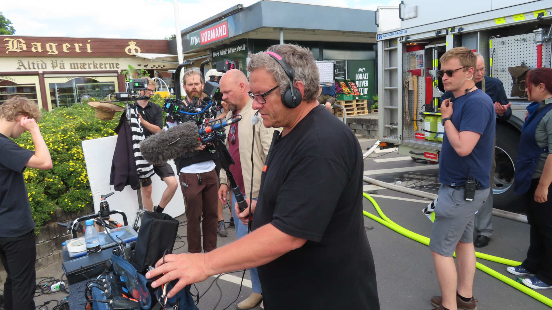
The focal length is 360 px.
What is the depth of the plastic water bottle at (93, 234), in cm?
296.5
